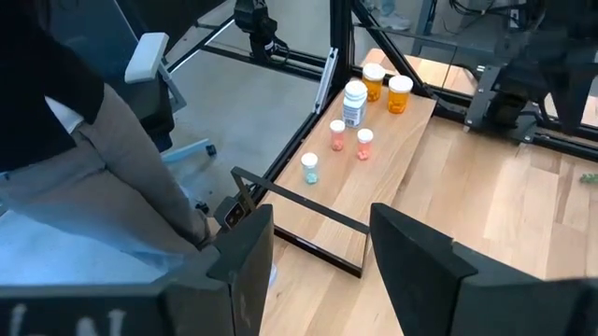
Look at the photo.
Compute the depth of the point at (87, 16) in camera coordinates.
116.5 cm or so.
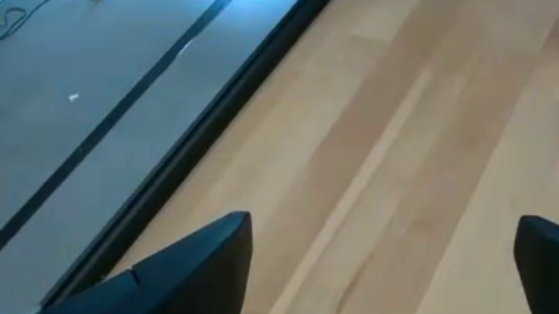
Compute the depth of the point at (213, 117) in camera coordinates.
47.4 cm or so.
